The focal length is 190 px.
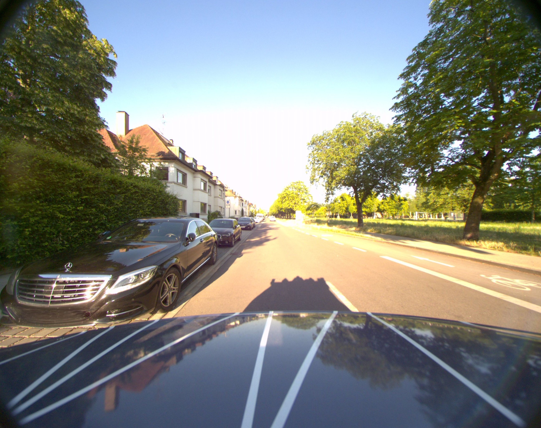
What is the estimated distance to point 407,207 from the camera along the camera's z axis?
7079 centimetres

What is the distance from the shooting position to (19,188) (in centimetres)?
422

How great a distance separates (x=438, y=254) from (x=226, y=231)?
8.86 metres

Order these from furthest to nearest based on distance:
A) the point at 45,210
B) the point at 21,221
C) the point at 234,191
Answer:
1. the point at 234,191
2. the point at 45,210
3. the point at 21,221

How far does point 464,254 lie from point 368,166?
11.1 metres

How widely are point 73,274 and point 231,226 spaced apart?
7.83 m

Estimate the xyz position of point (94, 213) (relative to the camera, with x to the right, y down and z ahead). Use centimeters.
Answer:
(-592, -9, 637)

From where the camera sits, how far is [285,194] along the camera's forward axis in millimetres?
55956

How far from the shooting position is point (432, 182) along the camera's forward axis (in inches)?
329

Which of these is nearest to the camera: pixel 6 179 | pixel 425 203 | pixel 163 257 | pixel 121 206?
pixel 163 257

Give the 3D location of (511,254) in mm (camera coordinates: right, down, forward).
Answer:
(8391, 1332, 6646)

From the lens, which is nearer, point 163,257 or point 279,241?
point 163,257

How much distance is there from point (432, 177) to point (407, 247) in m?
3.42

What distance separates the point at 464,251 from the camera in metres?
7.34

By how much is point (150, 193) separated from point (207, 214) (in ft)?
56.4

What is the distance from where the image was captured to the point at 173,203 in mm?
11749

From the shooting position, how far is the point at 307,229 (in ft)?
67.8

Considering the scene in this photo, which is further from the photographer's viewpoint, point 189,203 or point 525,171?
point 189,203

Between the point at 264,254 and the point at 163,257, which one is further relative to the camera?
the point at 264,254

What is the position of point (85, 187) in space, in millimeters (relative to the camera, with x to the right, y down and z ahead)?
(-5842, -903, 5964)

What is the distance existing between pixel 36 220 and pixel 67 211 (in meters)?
0.74

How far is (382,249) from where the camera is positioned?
8.79 m

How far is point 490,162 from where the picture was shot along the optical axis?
815 cm
